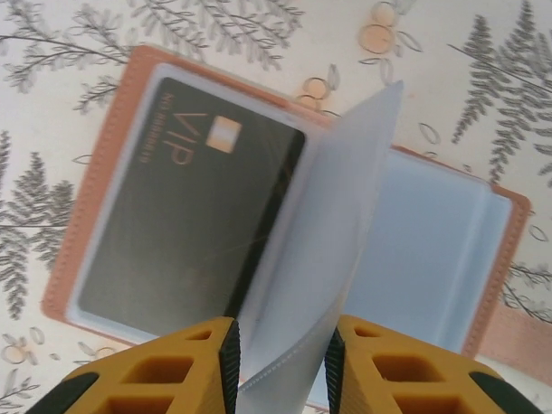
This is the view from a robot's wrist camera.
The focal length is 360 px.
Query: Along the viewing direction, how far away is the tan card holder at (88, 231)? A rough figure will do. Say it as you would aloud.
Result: five inches
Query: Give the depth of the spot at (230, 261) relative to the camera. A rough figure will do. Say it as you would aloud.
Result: five inches
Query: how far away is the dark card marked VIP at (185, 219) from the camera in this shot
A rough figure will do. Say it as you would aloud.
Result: five inches
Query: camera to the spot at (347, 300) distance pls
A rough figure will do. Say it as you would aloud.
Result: five inches
